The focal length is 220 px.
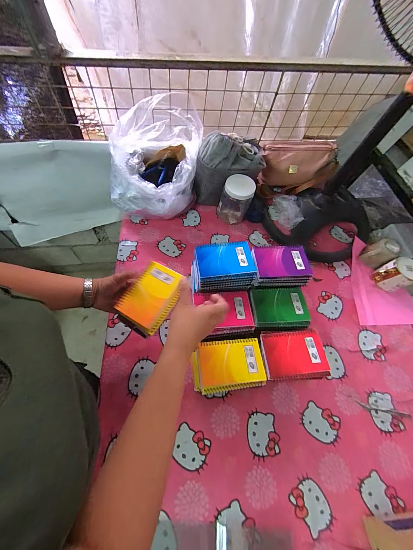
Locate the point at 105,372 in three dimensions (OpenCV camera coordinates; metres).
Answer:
(-0.257, 0.230, 0.575)

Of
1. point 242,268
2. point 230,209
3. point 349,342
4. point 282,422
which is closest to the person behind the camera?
point 242,268

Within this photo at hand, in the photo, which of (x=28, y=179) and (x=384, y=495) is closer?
(x=384, y=495)

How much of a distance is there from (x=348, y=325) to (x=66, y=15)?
1689mm

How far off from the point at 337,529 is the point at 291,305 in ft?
1.428

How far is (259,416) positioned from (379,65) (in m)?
1.022

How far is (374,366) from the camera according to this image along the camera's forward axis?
26.56 inches

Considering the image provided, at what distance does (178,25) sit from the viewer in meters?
0.907

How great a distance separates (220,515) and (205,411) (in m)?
0.167

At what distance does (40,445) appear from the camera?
19.7cm

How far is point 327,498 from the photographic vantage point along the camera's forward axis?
0.560 meters

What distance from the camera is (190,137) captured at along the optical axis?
68.4 cm

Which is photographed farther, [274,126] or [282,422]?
[274,126]

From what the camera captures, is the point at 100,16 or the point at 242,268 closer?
the point at 242,268

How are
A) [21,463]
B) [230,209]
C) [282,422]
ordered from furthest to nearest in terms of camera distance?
[230,209], [282,422], [21,463]

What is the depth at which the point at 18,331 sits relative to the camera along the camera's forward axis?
0.763ft

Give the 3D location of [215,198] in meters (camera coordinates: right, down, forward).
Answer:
(0.027, -0.289, 0.773)

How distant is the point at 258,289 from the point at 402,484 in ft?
1.656

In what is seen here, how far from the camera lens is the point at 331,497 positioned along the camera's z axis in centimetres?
56.0

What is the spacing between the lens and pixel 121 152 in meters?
0.621

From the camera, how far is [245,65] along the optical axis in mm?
537

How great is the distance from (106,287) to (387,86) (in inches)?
39.83

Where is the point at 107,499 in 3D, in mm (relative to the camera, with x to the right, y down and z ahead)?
(-105, 225, 258)
